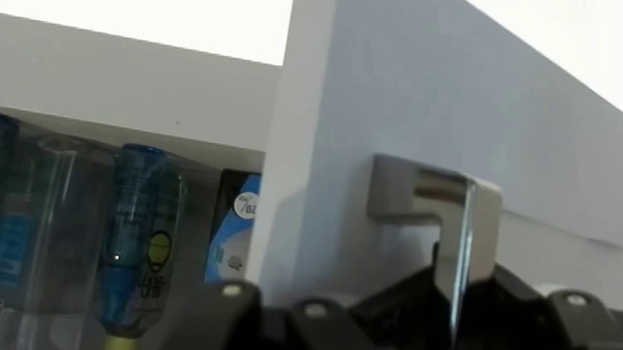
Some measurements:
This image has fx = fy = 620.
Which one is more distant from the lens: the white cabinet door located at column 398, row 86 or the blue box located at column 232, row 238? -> the blue box
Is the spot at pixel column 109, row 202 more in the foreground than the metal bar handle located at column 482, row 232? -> no
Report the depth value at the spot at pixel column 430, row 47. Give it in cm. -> 18cm
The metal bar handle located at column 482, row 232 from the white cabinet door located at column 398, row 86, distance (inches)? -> 2in
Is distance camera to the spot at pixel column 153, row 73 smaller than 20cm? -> no
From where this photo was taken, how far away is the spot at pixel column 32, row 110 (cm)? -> 39cm
